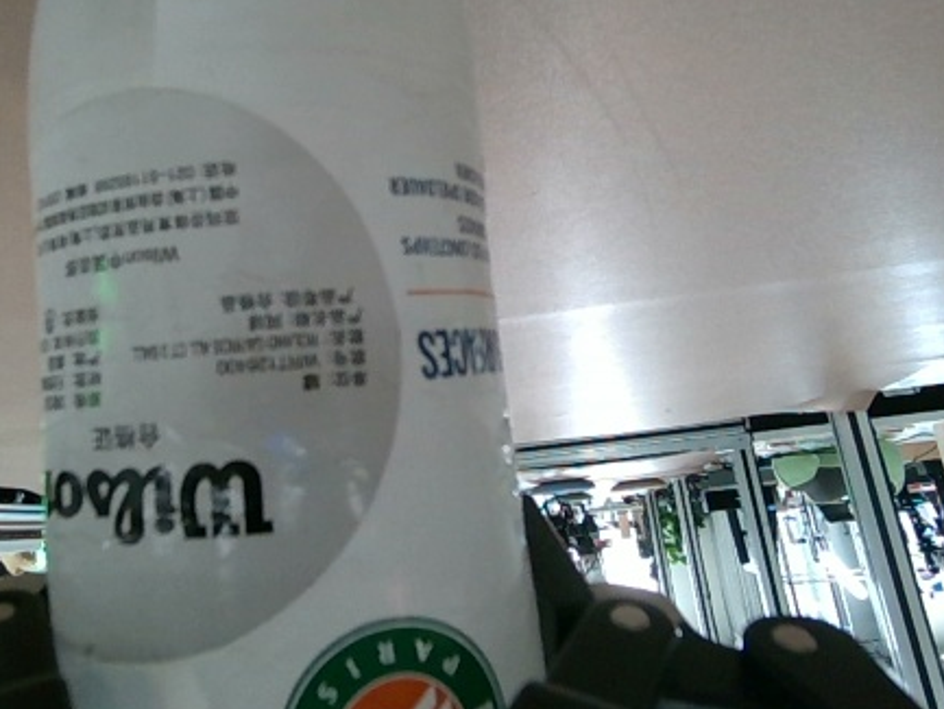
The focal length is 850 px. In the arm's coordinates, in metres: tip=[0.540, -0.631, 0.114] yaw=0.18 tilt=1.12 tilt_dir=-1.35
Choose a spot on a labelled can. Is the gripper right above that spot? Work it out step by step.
Labelled can: at (284, 539)
Spot straight below the gripper: (290, 22)
Error right in the picture ≈ 0.000 m
Error up in the picture ≈ 0.071 m (measured in the arm's xy plane; from this camera angle, the point appears below the landing spot)
Picture right, in the arm's axes = (cos(yaw), sin(yaw)) = (cos(0.18), sin(0.18)) = (0.984, 0.179)
Picture up, in the arm's axes = (-sin(yaw), cos(yaw)) = (-0.179, 0.984)
Move = error right × picture right + error up × picture up = 0.000 × (0.984, 0.179) + 0.071 × (-0.179, 0.984) = (-0.013, 0.070) m
New position = tip + move = (0.540, -0.631) + (-0.013, 0.070) = (0.527, -0.561) m
Length of the move = √((-0.013)² + 0.070²) = 0.071 m
Lined up (within 0.02 m)? 0.071 ≥ 0.02, so no
